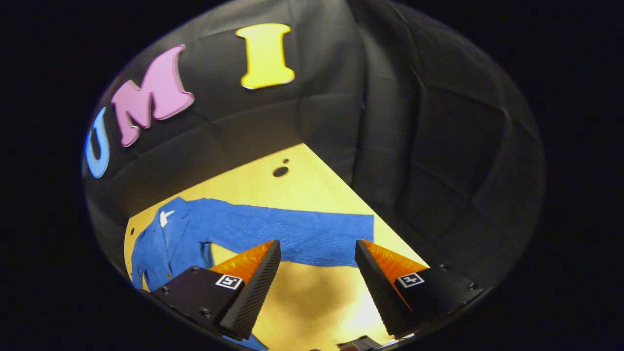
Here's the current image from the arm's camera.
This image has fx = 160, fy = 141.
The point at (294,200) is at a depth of 15.5 in.
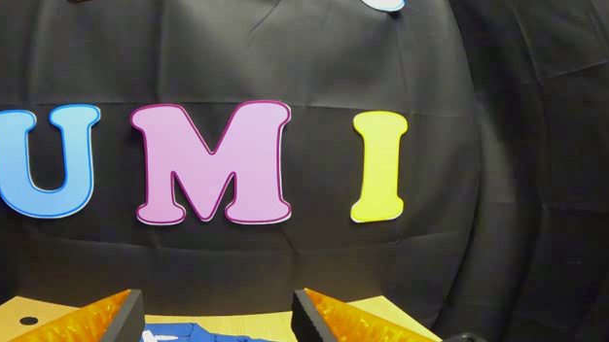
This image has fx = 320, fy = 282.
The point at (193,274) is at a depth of 27.7 in.
